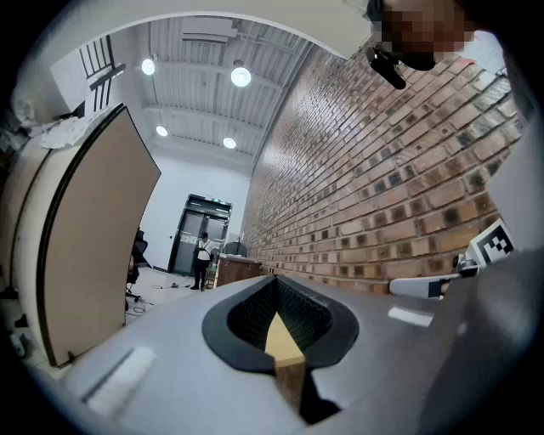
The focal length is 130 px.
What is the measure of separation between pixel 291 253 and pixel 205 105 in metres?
5.789

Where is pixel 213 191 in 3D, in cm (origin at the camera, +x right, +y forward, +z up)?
(-249.6, 512.1, 99.8)

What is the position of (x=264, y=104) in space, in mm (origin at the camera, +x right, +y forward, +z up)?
(-269, 3598, 3829)

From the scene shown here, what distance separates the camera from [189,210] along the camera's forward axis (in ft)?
15.125

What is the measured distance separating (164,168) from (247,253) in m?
5.365

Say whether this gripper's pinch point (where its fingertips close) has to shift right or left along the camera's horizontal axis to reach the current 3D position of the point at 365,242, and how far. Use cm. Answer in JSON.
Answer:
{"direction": "right", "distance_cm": 32.9}

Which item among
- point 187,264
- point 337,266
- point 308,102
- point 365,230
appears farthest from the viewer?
point 187,264

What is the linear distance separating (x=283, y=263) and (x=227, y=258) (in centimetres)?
53.6

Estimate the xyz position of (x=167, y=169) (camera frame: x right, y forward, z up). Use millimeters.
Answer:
(-4575, 4467, 1979)

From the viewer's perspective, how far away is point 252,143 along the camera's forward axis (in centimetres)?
535.4

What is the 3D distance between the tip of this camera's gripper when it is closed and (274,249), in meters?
1.187

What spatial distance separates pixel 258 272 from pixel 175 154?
6544 mm

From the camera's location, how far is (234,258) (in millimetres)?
1167

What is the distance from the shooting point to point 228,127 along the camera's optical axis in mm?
4590

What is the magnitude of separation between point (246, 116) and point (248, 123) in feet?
1.068

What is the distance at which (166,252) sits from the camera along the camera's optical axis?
377.6 centimetres

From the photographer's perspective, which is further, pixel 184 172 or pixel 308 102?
pixel 184 172

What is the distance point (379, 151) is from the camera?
1.260 feet

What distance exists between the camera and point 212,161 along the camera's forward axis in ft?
17.751

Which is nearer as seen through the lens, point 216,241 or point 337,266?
point 337,266

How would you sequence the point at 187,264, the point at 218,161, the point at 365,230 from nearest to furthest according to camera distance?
the point at 365,230 → the point at 187,264 → the point at 218,161

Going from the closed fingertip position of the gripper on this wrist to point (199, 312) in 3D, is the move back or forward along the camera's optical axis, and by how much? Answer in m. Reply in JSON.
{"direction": "back", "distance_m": 0.058}

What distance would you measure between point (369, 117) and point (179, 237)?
563.7cm

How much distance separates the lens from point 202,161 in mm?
5208

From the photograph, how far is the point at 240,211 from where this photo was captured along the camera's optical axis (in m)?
5.329

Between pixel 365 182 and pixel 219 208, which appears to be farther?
pixel 219 208

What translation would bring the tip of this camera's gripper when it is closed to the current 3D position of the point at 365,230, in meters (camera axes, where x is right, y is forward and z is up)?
(0.337, 0.307, -0.005)
